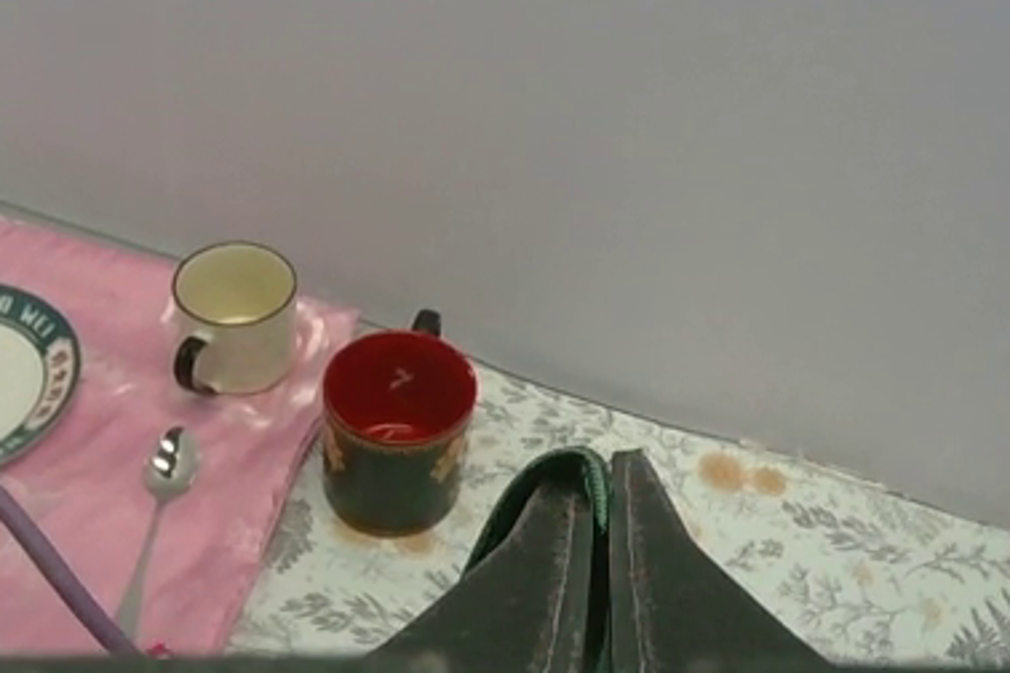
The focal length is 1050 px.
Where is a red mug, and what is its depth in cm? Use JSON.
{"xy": [394, 388], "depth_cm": 76.8}
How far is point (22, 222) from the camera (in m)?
0.916
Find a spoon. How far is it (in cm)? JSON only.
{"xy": [175, 463], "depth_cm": 74.7}
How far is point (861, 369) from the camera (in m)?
0.827
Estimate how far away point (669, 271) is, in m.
0.808
